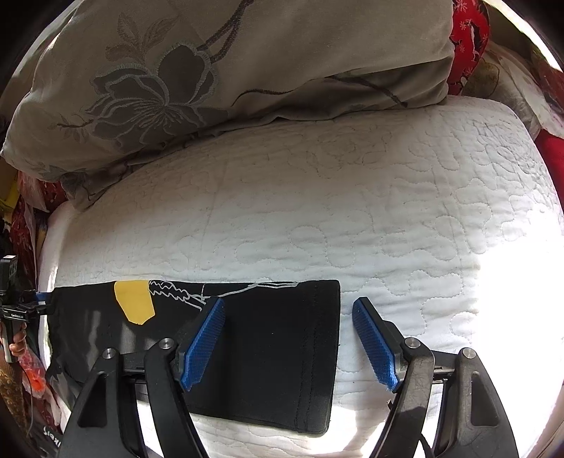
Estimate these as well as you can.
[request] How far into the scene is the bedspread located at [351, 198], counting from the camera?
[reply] 138 millimetres
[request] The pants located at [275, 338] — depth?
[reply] 113 millimetres
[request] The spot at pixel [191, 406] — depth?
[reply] 113 millimetres
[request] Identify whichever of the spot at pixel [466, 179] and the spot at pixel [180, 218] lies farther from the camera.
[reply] the spot at pixel [180, 218]
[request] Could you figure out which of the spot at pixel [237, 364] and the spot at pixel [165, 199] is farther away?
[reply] the spot at pixel [165, 199]
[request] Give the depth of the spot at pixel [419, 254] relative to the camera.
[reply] 115 millimetres
